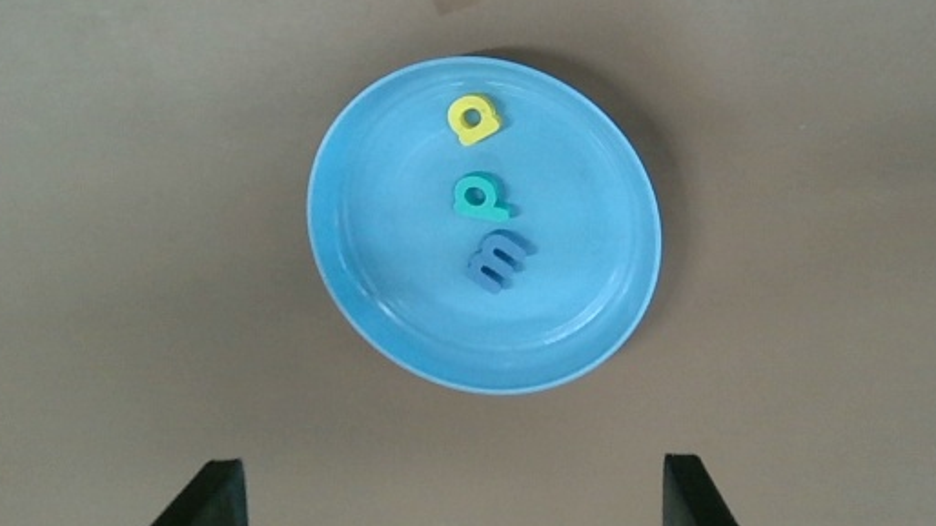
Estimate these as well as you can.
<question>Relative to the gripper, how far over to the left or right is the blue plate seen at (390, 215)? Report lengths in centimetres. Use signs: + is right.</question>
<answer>-5.5</answer>
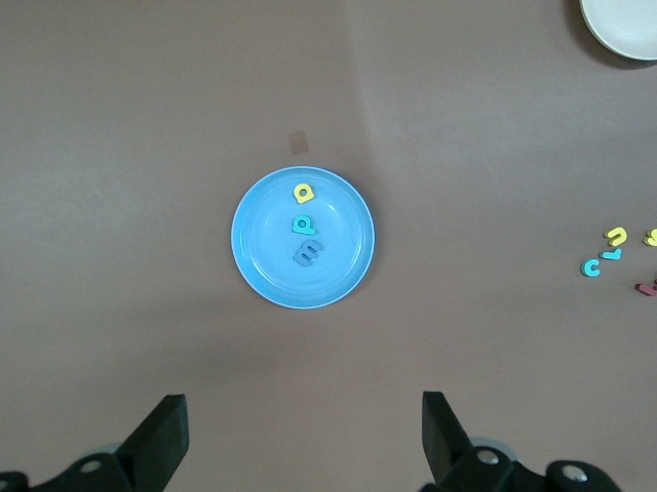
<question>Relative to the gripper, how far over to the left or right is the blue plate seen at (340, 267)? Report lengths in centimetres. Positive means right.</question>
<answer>2.2</answer>
